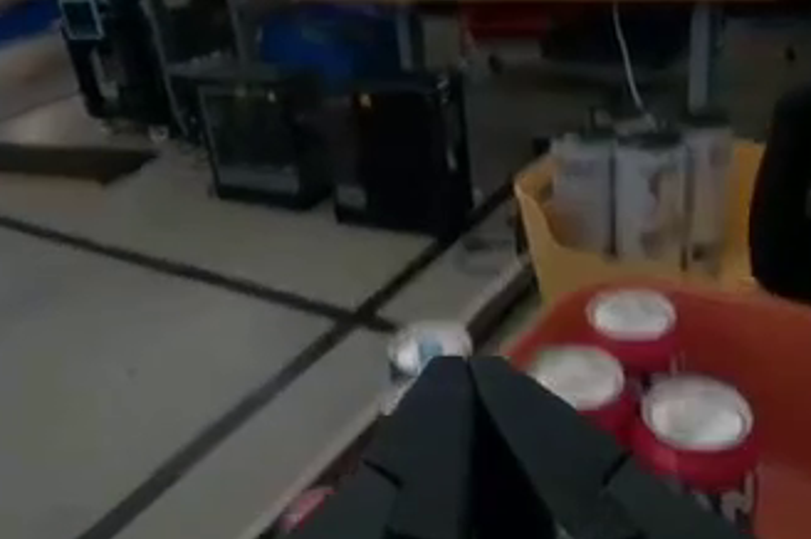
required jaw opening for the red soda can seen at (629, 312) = 4.9 centimetres
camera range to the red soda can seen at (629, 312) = 51.1 centimetres
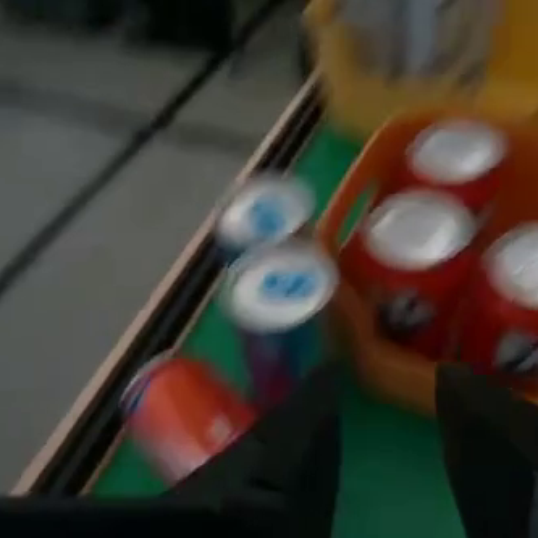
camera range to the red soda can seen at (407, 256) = 27.6 centimetres
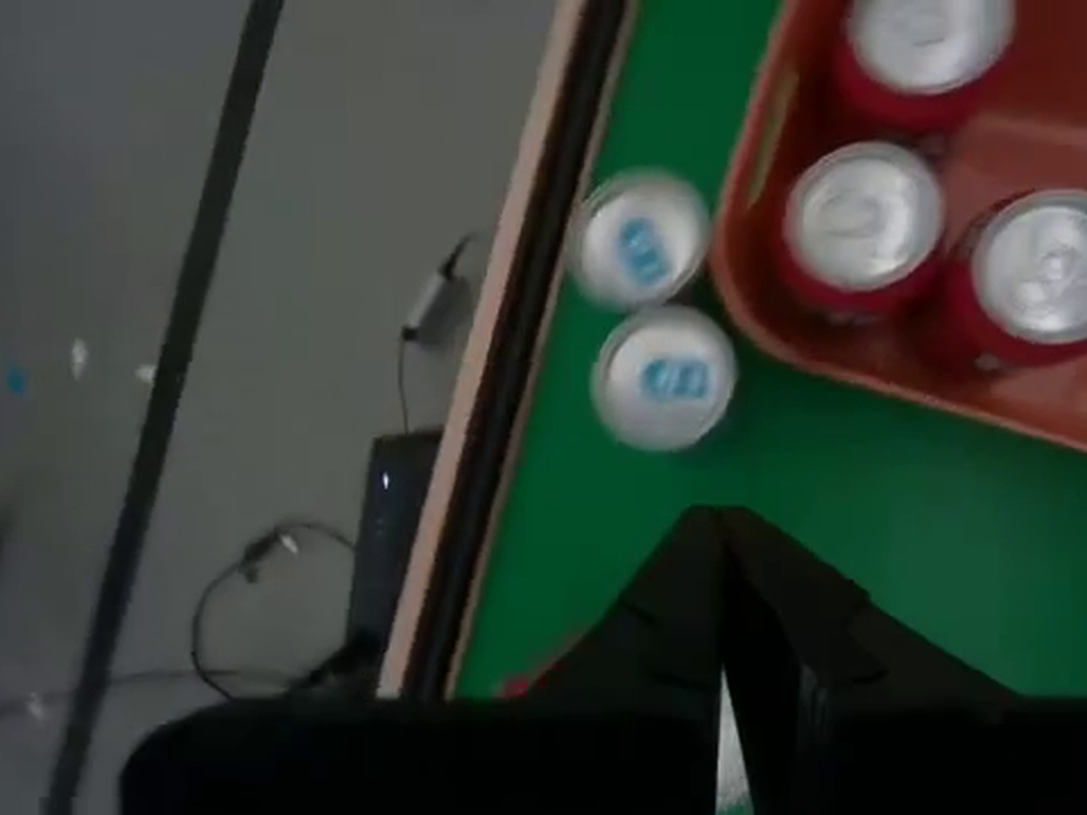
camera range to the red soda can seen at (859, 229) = 26.7 centimetres
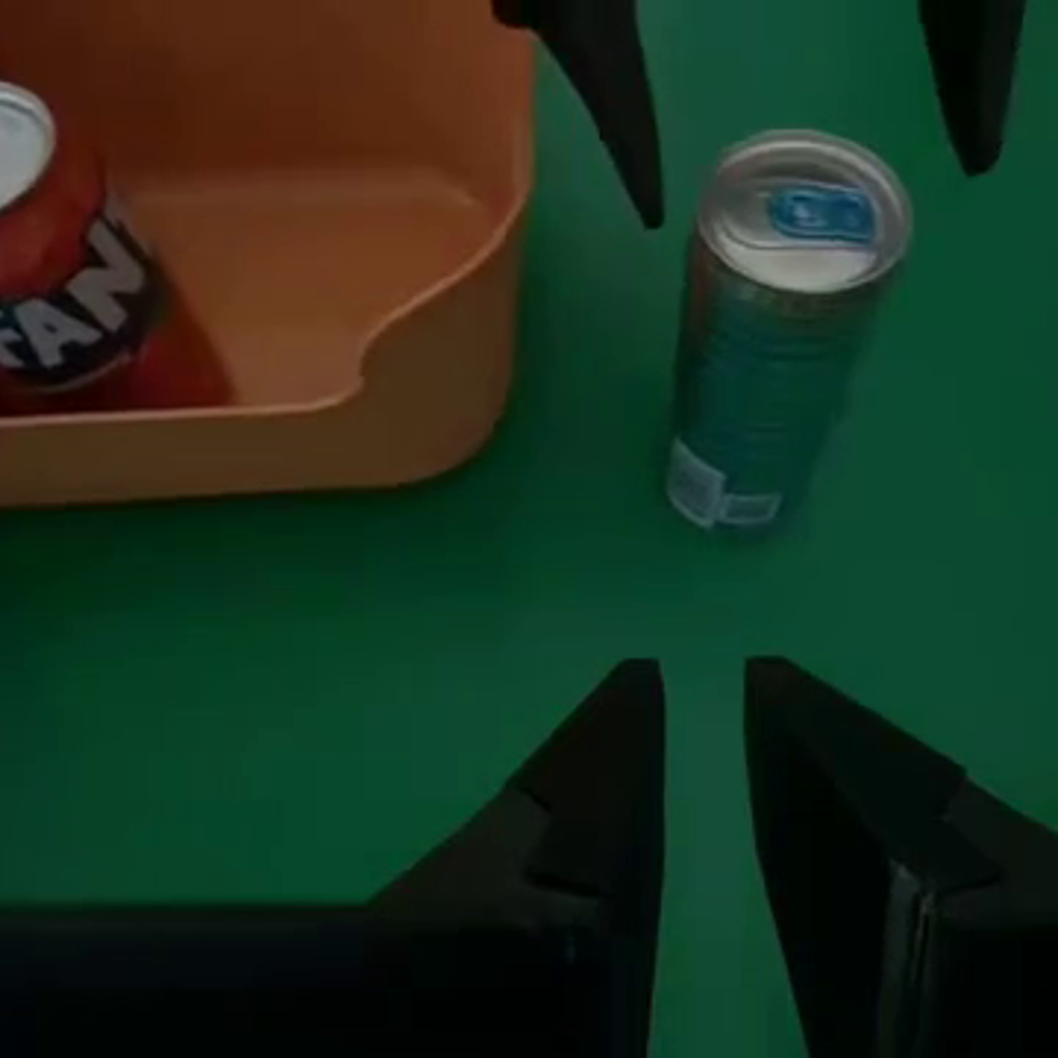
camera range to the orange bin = 38.6 centimetres
